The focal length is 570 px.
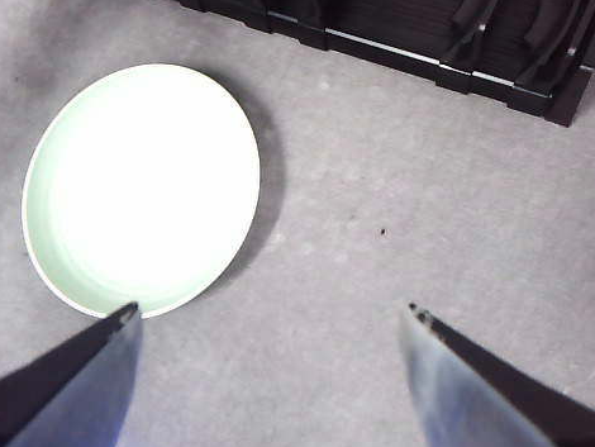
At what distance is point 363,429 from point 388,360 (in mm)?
47

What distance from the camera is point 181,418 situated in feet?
1.34

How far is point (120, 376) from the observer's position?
113 millimetres

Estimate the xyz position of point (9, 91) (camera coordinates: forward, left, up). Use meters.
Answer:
(0.513, 0.263, 0.120)

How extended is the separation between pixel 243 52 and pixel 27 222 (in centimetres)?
21.8

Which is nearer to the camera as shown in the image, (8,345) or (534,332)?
(534,332)

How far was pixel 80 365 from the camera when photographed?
0.10 metres

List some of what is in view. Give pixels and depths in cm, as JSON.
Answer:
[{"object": "green plate", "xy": [141, 189], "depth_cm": 45.3}, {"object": "rack", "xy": [423, 6], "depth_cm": 41.6}]

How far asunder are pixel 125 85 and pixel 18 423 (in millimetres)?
414

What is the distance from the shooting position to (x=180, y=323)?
0.42 metres

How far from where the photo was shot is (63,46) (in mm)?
508

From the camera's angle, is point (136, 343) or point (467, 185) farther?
point (467, 185)

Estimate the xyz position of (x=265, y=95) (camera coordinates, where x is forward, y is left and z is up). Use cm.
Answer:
(44.5, 2.5, 10.1)

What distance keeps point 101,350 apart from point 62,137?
39.9cm

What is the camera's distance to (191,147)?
452mm

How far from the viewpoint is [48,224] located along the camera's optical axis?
17.72 inches

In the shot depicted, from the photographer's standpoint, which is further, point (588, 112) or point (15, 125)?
point (15, 125)

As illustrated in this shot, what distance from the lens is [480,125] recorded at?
0.40 meters
